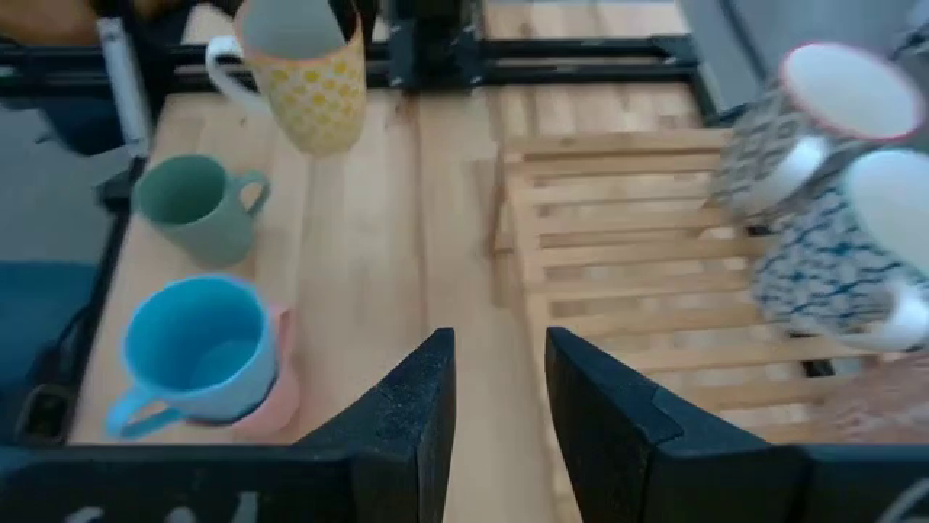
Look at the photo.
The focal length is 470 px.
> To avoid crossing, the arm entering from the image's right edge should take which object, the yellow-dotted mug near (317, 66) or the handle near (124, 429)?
the yellow-dotted mug
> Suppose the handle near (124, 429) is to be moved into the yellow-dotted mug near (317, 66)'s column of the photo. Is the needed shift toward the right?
yes
